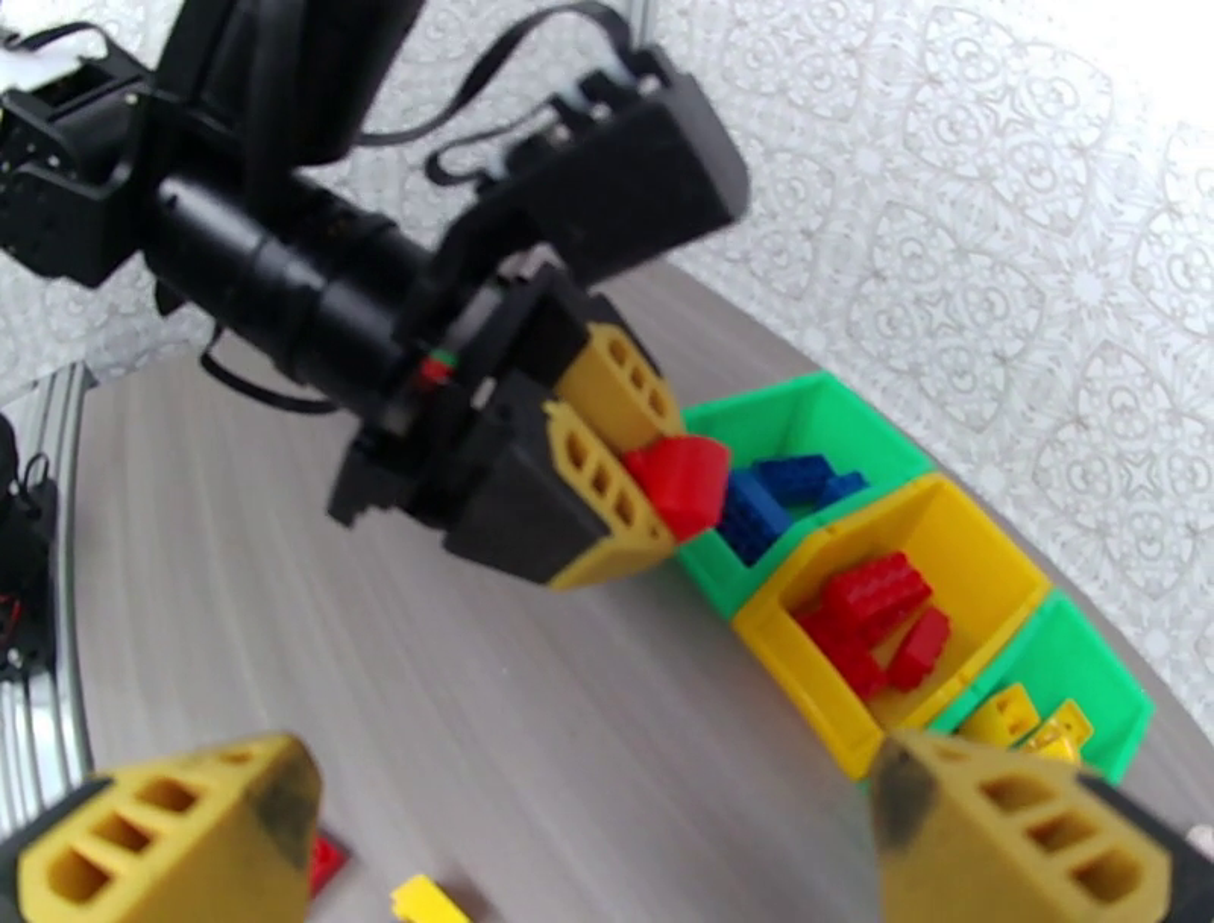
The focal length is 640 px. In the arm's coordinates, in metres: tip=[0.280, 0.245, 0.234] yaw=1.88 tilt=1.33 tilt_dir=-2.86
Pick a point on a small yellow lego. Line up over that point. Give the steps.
Small yellow lego: pixel (415, 891)
Spot straight below the gripper: below the image
Offset right in the image ~ -0.067 m
Offset up in the image ~ 0.009 m
Image right, in the arm's axes = (cos(yaw), sin(yaw)) = (cos(1.88), sin(1.88)) = (-0.304, 0.953)
Image up, in the arm's axes = (-sin(yaw), cos(yaw)) = (-0.953, -0.304)
Move = offset right * image right + offset up * image up = -0.067 * (-0.304, 0.953) + 0.009 * (-0.953, -0.304) = (0.012, -0.067) m
Goal = tip + move = (0.280, 0.245) + (0.012, -0.067) = (0.292, 0.178) m
Length of the move = sqrt(0.012**2 + (-0.067)**2) = 0.068 m
Lined up to begin with (within 0.02 m)? 0.068 >= 0.02, so no
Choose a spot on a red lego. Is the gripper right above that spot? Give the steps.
Red lego: pixel (920, 648)
Spot straight below the gripper: below the image
Offset right in the image ~ 0.208 m
Offset up in the image ~ 0.145 m
Image right, in the arm's axes = (cos(yaw), sin(yaw)) = (cos(1.88), sin(1.88)) = (-0.304, 0.953)
Image up, in the arm's axes = (-sin(yaw), cos(yaw)) = (-0.953, -0.304)
Move = offset right * image right + offset up * image up = 0.208 * (-0.304, 0.953) + 0.145 * (-0.953, -0.304) = (-0.201, 0.154) m
Goal = tip + move = (0.280, 0.245) + (-0.201, 0.154) = (0.079, 0.399) m
Length of the move = sqrt((-0.201)**2 + 0.154**2) = 0.253 m
Lined up (within 0.02 m)? 0.253 >= 0.02, so no
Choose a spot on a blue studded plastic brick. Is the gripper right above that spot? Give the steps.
Blue studded plastic brick: pixel (794, 478)
Spot straight below the gripper: below the image
Offset right in the image ~ 0.157 m
Offset up in the image ~ 0.297 m
Image right, in the arm's axes = (cos(yaw), sin(yaw)) = (cos(1.88), sin(1.88)) = (-0.304, 0.953)
Image up, in the arm's axes = (-sin(yaw), cos(yaw)) = (-0.953, -0.304)
Move = offset right * image right + offset up * image up = 0.157 * (-0.304, 0.953) + 0.297 * (-0.953, -0.304) = (-0.331, 0.059) m
Goal = tip + move = (0.280, 0.245) + (-0.331, 0.059) = (-0.051, 0.304) m
Length of the move = sqrt((-0.331)**2 + 0.059**2) = 0.336 m
Lined up (within 0.02 m)? 0.336 >= 0.02, so no
